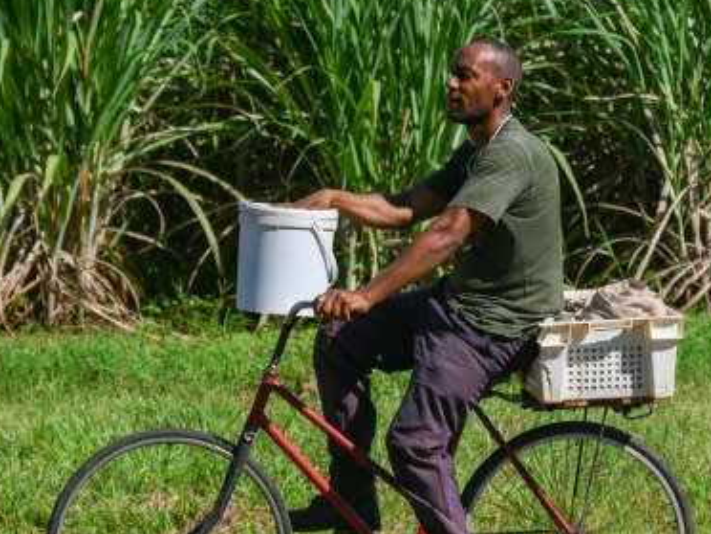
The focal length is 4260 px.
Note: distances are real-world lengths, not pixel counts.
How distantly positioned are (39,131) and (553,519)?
25.8 ft

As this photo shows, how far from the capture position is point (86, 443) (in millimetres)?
15651

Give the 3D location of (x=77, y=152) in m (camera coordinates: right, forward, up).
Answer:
(-1.27, 19.56, 0.53)

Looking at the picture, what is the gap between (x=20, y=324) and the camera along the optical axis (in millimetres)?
19786

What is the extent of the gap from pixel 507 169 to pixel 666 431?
498 centimetres

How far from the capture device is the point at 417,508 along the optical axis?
11378 millimetres

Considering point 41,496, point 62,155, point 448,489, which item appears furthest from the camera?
point 62,155

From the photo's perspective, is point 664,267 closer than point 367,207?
No

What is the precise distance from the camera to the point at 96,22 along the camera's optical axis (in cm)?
1918

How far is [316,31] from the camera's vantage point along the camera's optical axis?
1996 cm

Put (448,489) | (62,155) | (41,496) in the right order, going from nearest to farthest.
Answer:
1. (448,489)
2. (41,496)
3. (62,155)

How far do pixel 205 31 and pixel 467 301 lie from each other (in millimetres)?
9468

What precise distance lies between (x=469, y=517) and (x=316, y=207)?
0.97m

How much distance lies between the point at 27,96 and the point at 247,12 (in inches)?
66.1

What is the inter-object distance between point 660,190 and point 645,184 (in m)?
0.15

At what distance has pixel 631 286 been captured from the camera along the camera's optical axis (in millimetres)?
11885

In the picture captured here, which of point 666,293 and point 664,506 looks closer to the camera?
point 664,506

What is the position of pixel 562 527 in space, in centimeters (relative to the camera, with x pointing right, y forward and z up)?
(58, 1197, -73)

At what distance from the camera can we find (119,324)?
64.6 feet

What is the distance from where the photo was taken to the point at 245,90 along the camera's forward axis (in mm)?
20853

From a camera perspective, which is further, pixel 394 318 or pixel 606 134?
pixel 606 134

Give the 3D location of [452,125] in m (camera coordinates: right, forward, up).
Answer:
(0.45, 19.80, 0.66)

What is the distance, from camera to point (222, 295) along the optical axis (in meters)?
20.9
